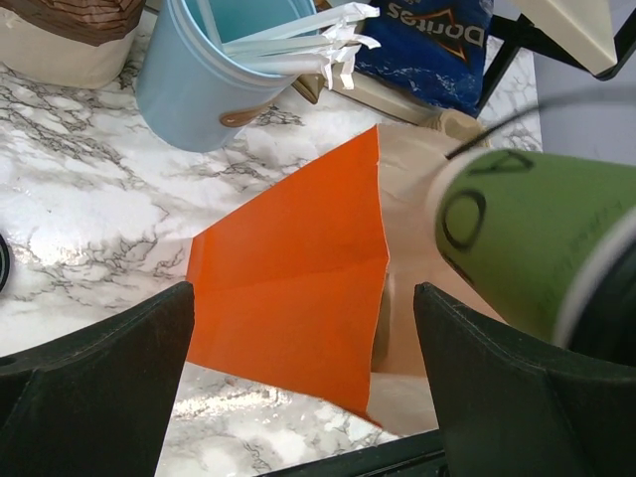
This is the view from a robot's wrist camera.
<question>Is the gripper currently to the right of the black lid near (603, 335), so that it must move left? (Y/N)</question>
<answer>N.</answer>
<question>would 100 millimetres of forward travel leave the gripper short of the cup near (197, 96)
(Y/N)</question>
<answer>Y.</answer>
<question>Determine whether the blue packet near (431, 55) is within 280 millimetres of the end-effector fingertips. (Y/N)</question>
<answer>N.</answer>
